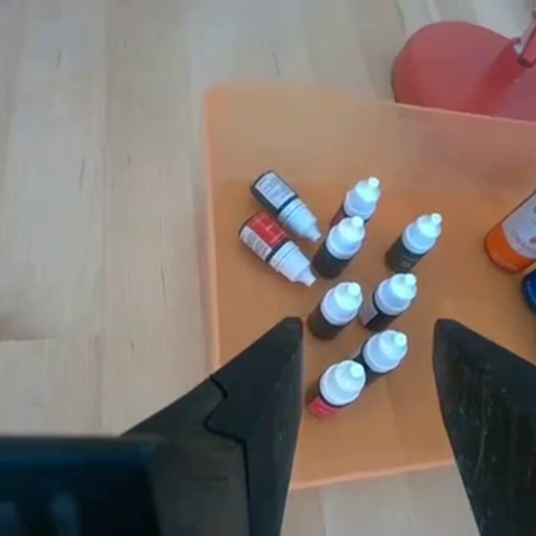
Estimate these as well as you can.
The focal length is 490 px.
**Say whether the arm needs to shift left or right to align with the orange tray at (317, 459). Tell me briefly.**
Confirmed: left.

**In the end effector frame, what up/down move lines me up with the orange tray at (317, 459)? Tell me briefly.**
Just 0.110 m down.

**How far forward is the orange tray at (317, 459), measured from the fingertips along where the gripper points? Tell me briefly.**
About 0.086 m, forward only.

